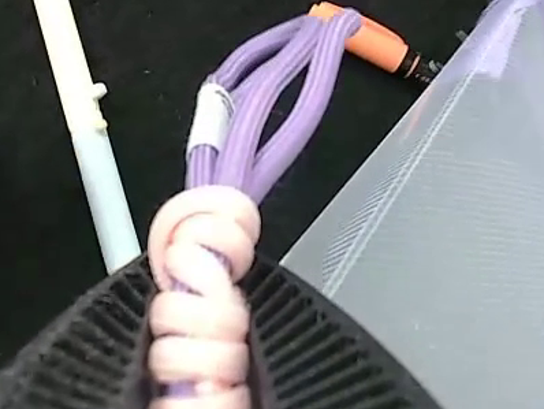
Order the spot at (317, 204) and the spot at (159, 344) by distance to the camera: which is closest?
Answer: spot at (159, 344)
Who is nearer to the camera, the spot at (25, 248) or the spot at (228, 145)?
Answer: spot at (228, 145)
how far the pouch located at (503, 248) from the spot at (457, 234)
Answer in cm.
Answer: 1.6
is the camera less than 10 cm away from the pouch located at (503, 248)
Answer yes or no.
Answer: No
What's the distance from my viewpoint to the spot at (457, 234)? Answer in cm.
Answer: 19.2
